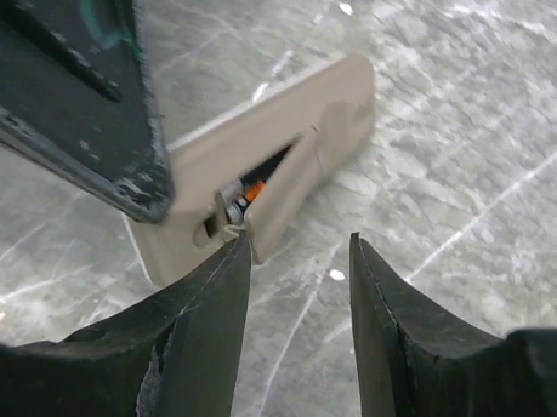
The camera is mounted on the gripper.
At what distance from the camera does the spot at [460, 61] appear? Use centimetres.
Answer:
27.4 centimetres
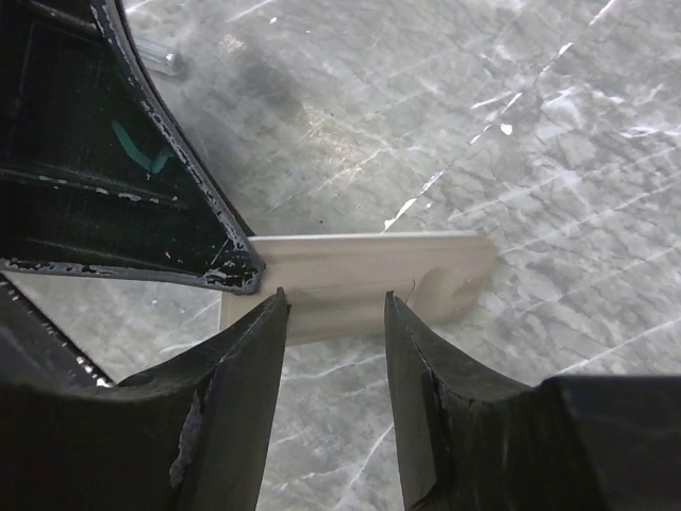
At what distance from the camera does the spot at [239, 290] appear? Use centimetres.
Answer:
14.2 centimetres
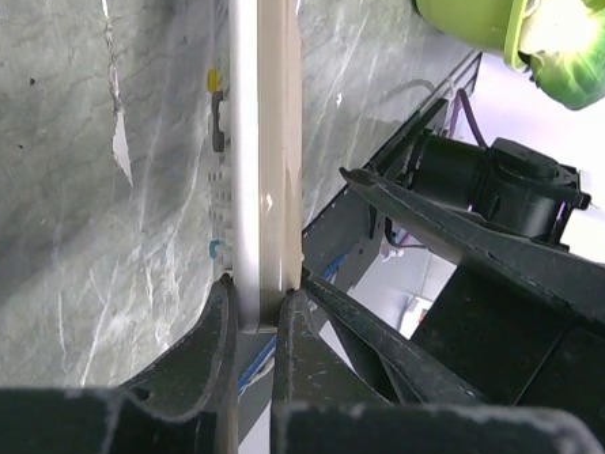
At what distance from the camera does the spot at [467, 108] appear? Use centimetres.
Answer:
62.9 centimetres
